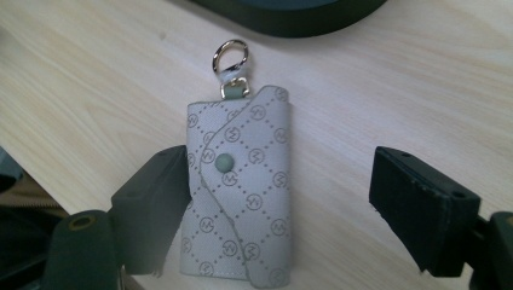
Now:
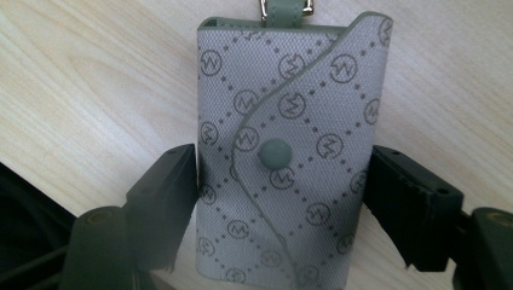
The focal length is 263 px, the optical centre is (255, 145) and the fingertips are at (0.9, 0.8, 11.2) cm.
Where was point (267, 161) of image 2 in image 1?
[220, 168]
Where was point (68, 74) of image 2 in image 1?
[115, 142]
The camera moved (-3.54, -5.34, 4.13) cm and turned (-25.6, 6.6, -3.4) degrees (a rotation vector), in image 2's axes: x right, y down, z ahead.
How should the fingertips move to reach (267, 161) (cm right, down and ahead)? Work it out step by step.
In image 1: (220, 168)
Lens distortion: small
Corrected for the turn = (220, 168) rotated by (25.6, -6.6, 3.4) degrees = (187, 42)
Parallax in y = 42 - 161 = -119 px
Pixels from centre = 42 - 145 = -103 px
Depth = (focal length * move down - pixels from centre * move ahead) / parallax = (263 * (-5.34) - (-103) * 4.13) / (-119) = (-1404.42 - (-425.39)) / (-119) = -979.03 / (-119) = 8.2 cm
Right of the camera = (x - centre x) * depth / focal length = (267 - 255) * 8.2 / 263 = 0.4 cm
Down from the camera = (y - centre y) * depth / focal length = (161 - 145) * 8.2 / 263 = 0.5 cm
From the fingertips = (right, down, depth) - fingertips = (0.4, 0.5, 8.2) - (0.9, 0.8, 11.2) = (-0.5, -0.3, -3.0) cm
Would the fingertips close on that exact spot? maybe
